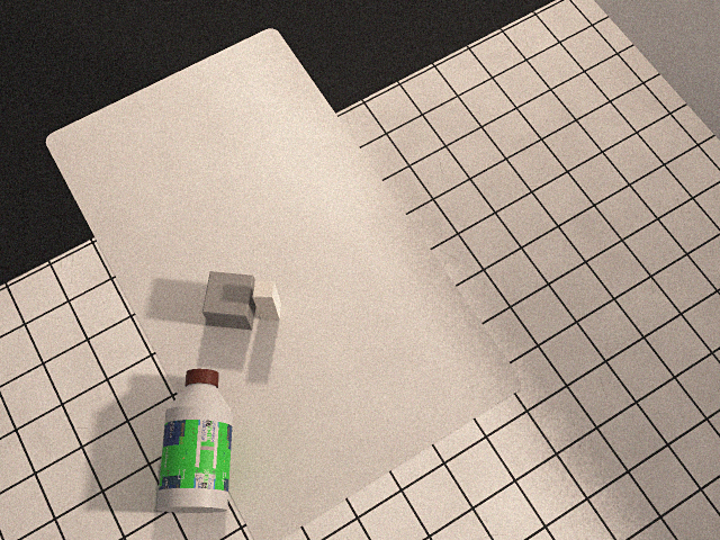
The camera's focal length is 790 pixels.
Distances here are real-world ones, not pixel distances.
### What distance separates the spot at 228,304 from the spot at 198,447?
13.7cm

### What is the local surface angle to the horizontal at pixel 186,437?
8 deg

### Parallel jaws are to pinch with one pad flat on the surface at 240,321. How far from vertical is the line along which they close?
89 deg

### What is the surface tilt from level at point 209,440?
32 deg

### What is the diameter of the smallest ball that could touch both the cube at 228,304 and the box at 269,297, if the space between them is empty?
0.6cm

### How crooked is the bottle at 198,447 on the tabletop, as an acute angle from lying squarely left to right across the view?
90 deg

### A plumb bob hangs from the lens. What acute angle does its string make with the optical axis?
22 deg

